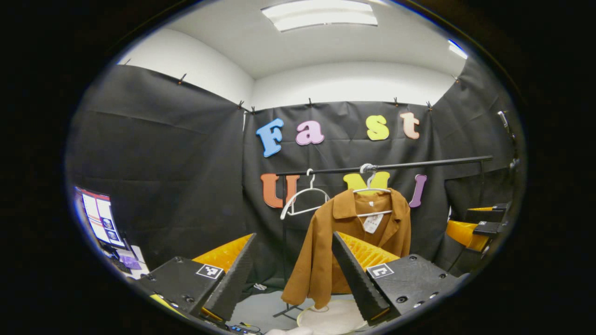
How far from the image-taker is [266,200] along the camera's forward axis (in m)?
1.08

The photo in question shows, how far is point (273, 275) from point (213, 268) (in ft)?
4.48

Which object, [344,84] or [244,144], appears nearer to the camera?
[244,144]

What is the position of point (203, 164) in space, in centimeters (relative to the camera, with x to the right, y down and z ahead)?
(-61.3, -4.3, 79.9)

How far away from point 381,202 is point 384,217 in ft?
0.21

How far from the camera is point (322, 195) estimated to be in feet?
3.18

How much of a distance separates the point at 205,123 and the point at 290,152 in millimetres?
664

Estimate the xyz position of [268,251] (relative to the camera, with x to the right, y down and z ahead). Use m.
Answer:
(-0.261, 0.744, 1.030)

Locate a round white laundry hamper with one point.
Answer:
[333, 318]

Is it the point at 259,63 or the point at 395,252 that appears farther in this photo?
the point at 259,63

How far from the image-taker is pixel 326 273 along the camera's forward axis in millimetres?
342

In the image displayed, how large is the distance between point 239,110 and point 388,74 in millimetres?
1738

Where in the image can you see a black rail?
[418, 164]

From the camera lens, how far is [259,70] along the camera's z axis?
5.492ft

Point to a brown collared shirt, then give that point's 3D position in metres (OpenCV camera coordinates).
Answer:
(321, 247), at (0.057, 0.254, 0.385)

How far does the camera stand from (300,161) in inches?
42.24

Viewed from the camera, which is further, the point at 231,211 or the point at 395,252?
the point at 231,211

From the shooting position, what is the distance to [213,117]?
34.39 inches

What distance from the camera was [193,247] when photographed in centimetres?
60.9

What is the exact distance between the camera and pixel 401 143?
2.934 feet

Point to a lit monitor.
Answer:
[98,218]
